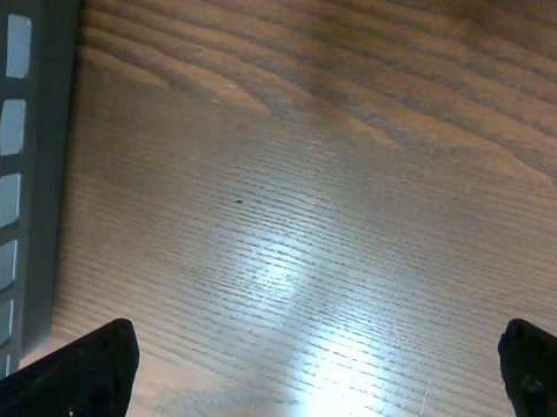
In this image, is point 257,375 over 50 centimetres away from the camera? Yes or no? no
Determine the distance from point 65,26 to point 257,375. 23.6 centimetres
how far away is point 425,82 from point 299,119 7.0 centimetres
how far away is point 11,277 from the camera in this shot 21.4 centimetres
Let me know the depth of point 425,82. 19.2 centimetres
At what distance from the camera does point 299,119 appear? 21.0 centimetres
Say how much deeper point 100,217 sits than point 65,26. 4.4 centimetres
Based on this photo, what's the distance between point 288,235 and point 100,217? 12.2 centimetres
